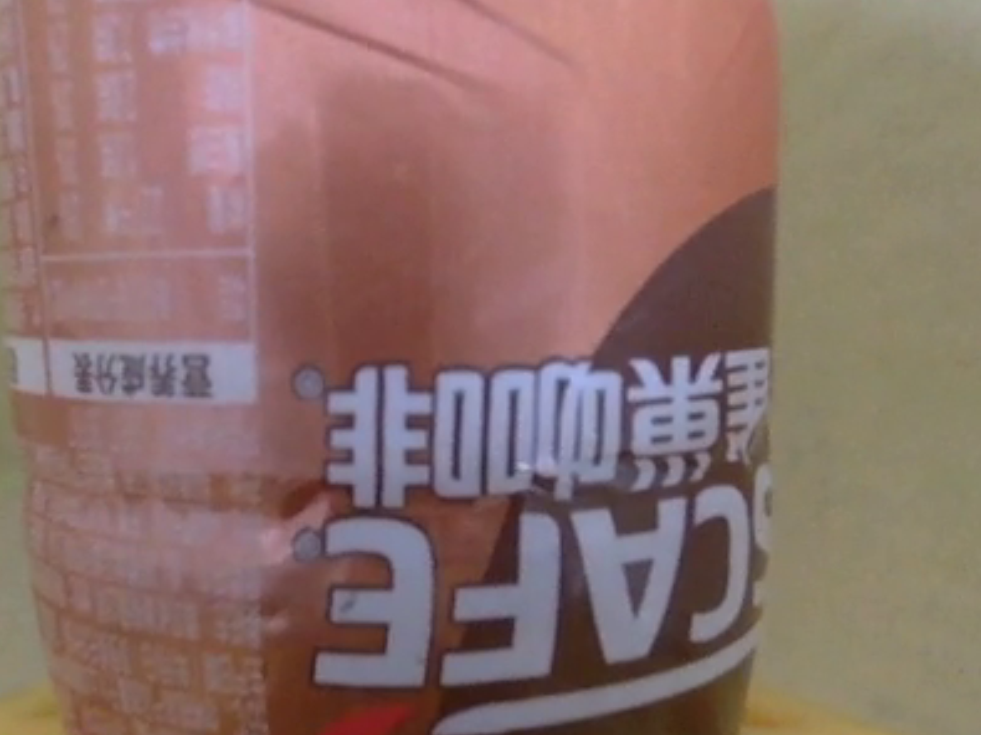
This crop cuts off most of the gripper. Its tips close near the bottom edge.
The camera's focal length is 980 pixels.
the brown coffee bottle near [425, 378] distance (gripper tips): 0.051 m
